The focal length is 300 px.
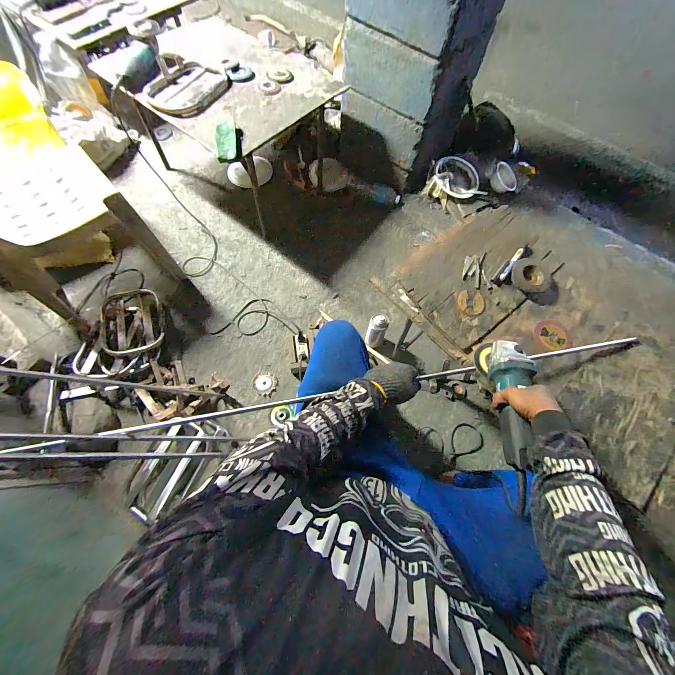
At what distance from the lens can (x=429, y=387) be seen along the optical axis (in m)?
1.078

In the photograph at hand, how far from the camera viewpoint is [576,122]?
5.216 ft

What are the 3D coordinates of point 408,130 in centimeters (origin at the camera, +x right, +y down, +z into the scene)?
(27.4, -80.0, 116.8)

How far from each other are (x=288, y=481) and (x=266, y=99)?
1.176 meters

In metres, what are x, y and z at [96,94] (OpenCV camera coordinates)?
(-1.075, -1.084, 1.351)

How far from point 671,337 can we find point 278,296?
1617 mm

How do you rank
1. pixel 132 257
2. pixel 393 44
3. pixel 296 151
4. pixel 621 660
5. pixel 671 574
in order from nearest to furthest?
pixel 621 660 → pixel 671 574 → pixel 393 44 → pixel 132 257 → pixel 296 151

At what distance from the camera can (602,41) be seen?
143.0 cm

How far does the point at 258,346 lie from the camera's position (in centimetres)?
114.0

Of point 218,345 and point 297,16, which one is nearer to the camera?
point 218,345

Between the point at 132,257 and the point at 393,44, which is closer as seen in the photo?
the point at 393,44

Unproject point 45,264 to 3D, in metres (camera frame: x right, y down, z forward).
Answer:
(-0.981, -0.245, 1.018)

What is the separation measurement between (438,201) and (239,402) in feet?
3.916

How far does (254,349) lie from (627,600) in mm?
1052

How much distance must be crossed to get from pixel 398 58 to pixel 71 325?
1449 millimetres

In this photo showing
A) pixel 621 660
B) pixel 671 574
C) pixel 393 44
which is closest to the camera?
pixel 621 660

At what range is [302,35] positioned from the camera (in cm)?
193.5

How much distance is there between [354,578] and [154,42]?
1.504 m

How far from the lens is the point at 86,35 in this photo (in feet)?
3.659

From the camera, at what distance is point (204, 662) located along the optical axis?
15.6 centimetres

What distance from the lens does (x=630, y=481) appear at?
0.624 m

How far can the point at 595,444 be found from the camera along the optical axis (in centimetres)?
65.7
